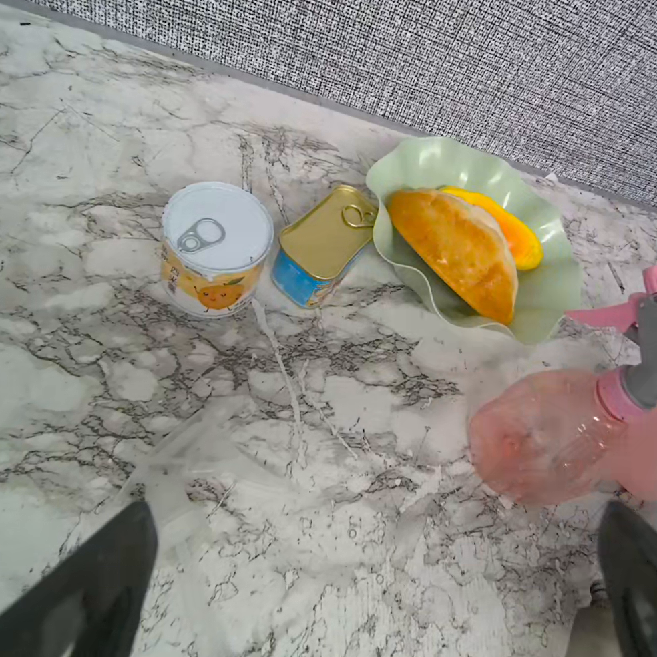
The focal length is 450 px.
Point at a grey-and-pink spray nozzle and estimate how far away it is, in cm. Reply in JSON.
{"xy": [655, 320], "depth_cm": 24.7}
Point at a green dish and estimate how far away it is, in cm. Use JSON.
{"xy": [432, 162], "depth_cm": 46.8}
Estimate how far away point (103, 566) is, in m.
0.075
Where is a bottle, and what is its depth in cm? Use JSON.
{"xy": [543, 434], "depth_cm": 29.1}
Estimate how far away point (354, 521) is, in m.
0.294
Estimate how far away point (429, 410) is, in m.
0.357
